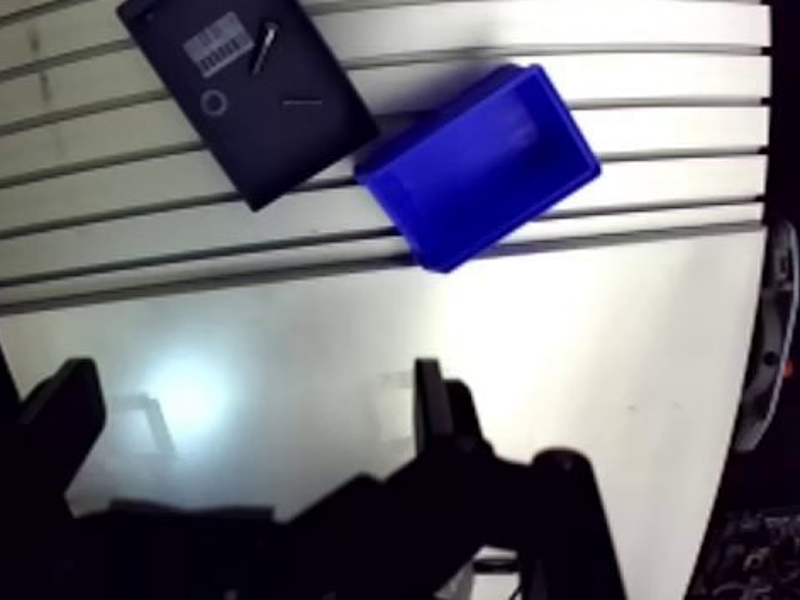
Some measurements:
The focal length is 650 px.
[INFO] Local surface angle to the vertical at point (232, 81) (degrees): 88
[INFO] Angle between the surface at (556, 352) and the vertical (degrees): 90
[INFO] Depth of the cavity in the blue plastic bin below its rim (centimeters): 7.3
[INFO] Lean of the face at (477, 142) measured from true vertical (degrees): 89
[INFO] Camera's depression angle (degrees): 67
